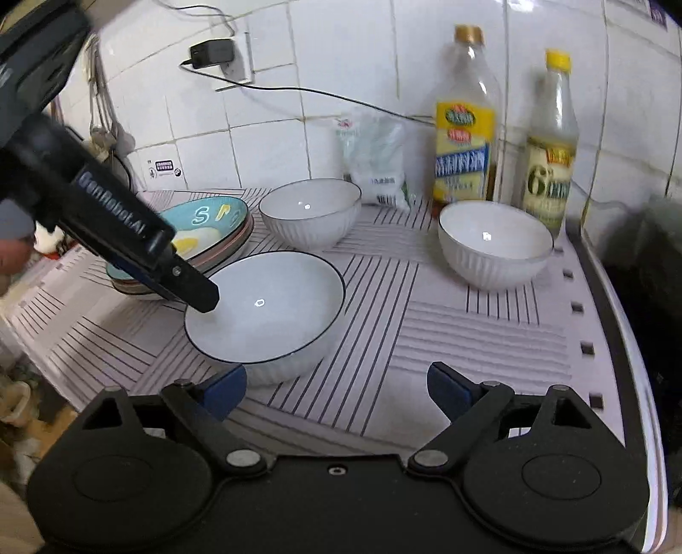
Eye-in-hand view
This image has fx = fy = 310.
What's the z-distance of pixel x=387, y=441 from the camera, in m? A rough figure will do.
Answer: 0.19 m
Pixel x=397, y=370 vs pixel x=498, y=208, which is nearer the lens?
Answer: Pixel x=397, y=370
Which one is closer up, pixel x=201, y=227 or pixel x=465, y=287?
Answer: Pixel x=465, y=287
0.3 m: is pixel x=410, y=448 farther than that from the camera? Yes or no?
Answer: No
How far is pixel x=232, y=122 from where the picture was taken, in m? A rough figure will do.
Answer: 0.48 m
I want to know how far pixel x=397, y=370 is from pixel x=498, y=208. In m, please. A rough figure will do.
Answer: 0.21 m
